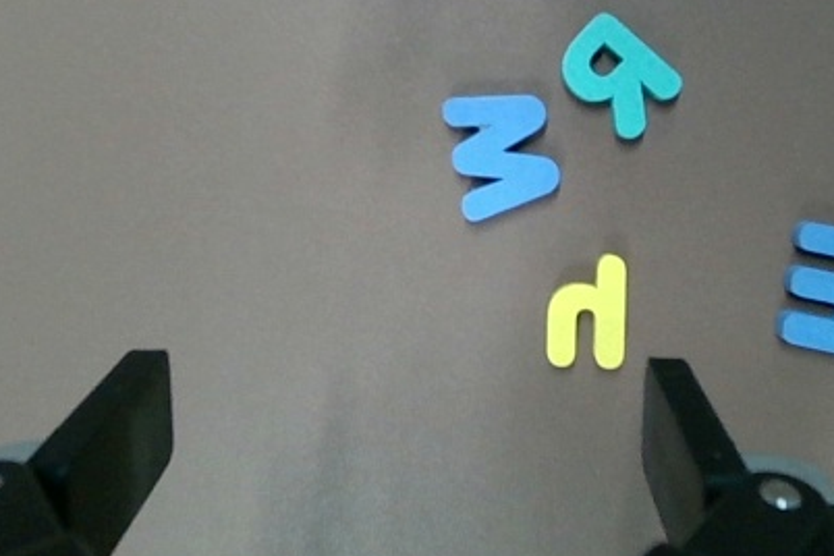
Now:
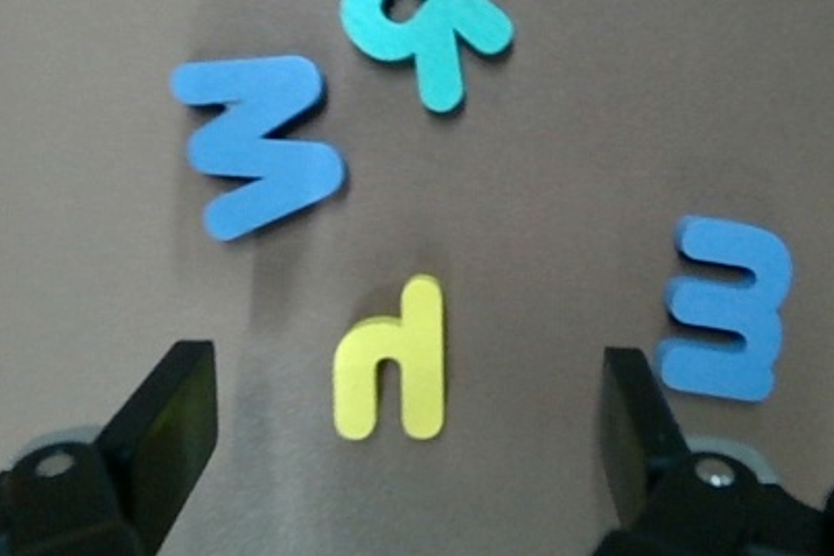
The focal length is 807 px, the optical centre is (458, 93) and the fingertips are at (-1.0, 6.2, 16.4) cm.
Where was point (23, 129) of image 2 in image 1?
[335, 139]
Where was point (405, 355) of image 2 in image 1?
[597, 308]
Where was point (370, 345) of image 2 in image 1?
[573, 299]
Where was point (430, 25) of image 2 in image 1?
[624, 78]
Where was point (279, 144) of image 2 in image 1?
[514, 156]
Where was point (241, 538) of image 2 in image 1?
[470, 436]
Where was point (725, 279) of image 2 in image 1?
[829, 266]
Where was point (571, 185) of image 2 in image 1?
[718, 195]
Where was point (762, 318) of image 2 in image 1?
out of view
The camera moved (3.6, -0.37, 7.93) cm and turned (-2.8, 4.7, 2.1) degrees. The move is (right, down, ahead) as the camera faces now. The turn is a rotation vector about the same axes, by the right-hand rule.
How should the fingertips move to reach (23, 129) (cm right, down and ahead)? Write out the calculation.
Match in image 1: (335, 139)
Lens distortion: small
Without the rotation = (335, 139) rotated by (2.8, -4.7, -2.1) degrees = (268, 106)
Disparity in x = 268 - 23 = 245 px
Pixels from centre = 268 - 458 = -190 px
Depth = (focal length · move right - pixels from centre · move ahead) / disparity = (807 · 3.6 - (-190) · 7.93) / 245 = (2905.2 - (-1506.7)) / 245 = 4411.9 / 245 = 18.0 cm
Right of the camera = (x - centre x) · depth / focal length = (23 - 458) · 18.0 / 807 = -9.7 cm
Down from the camera = (y - centre y) · depth / focal length = (129 - 93) · 18.0 / 807 = 0.8 cm
From the fingertips = (right, down, depth) - fingertips = (-9.7, 0.8, 18.0) - (-1.0, 6.2, 16.4) = (-8.7, -5.4, 1.6) cm
Between the fingers? no
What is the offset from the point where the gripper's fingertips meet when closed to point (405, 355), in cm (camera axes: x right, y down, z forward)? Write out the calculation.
Match in image 1: (597, 308)
Lens distortion: small
Without the rotation = (597, 308) rotated by (2.8, -4.7, -2.1) degrees = (535, 260)
Disparity in x = 535 - 405 = 130 px
Pixels from centre = 535 - 458 = 77 px
Depth = (focal length · move right - pixels from centre · move ahead) / disparity = (807 · 3.6 - 77 · 7.93) / 130 = (2905.2 - 610.61) / 130 = 2294.59 / 130 = 17.7 cm
Right of the camera = (x - centre x) · depth / focal length = (405 - 458) · 17.7 / 807 = -1.2 cm
Down from the camera = (y - centre y) · depth / focal length = (355 - 93) · 17.7 / 807 = 5.7 cm
From the fingertips = (right, down, depth) - fingertips = (-1.2, 5.7, 17.7) - (-1.0, 6.2, 16.4) = (-0.2, -0.5, 1.3) cm
Between the fingers? maybe
